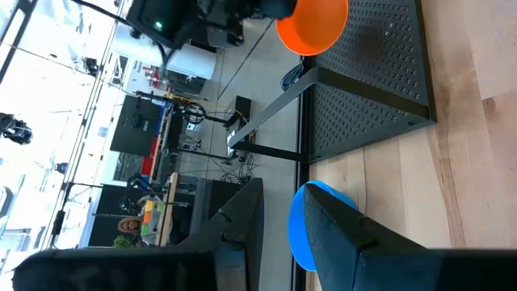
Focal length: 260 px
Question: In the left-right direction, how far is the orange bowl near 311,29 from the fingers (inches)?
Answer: I'd say 3 inches right.

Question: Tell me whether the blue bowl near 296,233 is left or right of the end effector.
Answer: The blue bowl near 296,233? right.

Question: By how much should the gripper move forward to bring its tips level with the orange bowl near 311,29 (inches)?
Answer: 15 inches more.

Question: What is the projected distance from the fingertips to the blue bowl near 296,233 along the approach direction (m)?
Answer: 0.24 meters in the pointing direction.

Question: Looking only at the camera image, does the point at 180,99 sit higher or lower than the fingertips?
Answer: In the camera image, the point at 180,99 appears higher than the fingertips.

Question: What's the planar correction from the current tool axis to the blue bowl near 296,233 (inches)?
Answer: It's 2 inches right and 8 inches down.

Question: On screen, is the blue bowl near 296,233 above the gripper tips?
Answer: No.

